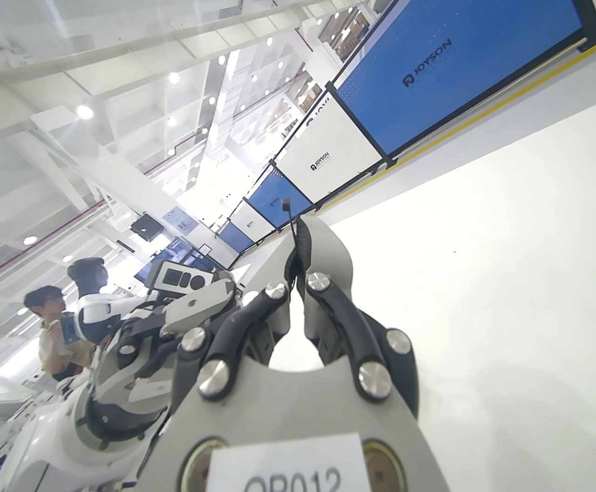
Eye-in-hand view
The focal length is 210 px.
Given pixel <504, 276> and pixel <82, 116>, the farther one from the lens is pixel <82, 116>.
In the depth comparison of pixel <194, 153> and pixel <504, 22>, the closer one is pixel <504, 22>.
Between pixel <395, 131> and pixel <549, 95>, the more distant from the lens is pixel <395, 131>.
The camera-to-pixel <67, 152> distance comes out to 2.8 metres.
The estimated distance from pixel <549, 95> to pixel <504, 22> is 0.5 metres.
